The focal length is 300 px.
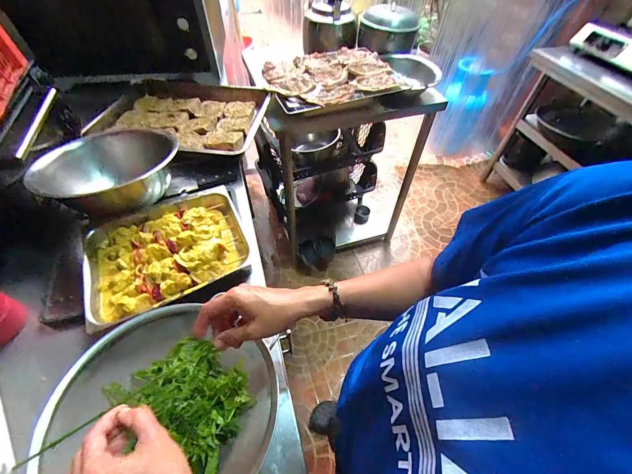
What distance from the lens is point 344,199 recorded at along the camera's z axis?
5.211 ft

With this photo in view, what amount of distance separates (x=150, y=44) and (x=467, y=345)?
3.550 ft

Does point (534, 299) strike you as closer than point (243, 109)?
Yes

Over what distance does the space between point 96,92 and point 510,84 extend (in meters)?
2.018

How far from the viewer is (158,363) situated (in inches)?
17.36

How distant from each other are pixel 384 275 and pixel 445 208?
1630 millimetres

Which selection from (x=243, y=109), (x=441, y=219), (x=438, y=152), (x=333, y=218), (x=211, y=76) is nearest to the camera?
(x=243, y=109)

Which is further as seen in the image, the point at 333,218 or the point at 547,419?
the point at 333,218

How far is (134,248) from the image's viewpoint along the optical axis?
1.774 feet

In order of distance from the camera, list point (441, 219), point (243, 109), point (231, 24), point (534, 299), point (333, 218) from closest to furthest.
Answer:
point (534, 299) → point (243, 109) → point (231, 24) → point (333, 218) → point (441, 219)

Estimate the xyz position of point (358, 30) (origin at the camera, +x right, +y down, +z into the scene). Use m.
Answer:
(0.143, -0.702, 1.004)

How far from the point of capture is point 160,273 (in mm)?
494

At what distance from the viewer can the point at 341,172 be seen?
1.458 metres

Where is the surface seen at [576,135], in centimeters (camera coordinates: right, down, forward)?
(121.3, -47.2, 137.6)

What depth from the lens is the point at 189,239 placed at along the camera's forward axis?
0.544m

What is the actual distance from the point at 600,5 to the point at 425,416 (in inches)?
90.35

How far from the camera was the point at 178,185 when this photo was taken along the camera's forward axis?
69.8 cm

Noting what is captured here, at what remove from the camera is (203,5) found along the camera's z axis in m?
0.801

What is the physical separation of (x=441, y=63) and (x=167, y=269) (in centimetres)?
224.1

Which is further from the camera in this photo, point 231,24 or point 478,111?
point 478,111

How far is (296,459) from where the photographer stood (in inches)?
15.78

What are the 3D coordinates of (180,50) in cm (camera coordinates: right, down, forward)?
(-40.4, -55.8, 88.4)

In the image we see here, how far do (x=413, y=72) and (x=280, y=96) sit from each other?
1.726 ft
